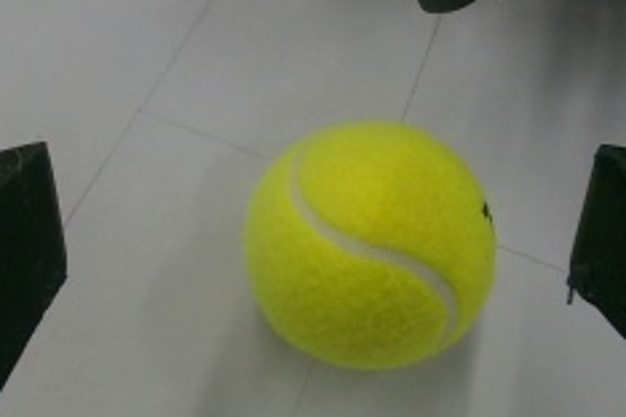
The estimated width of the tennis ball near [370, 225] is 0.06 meters.
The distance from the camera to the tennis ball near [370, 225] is 0.13 meters.
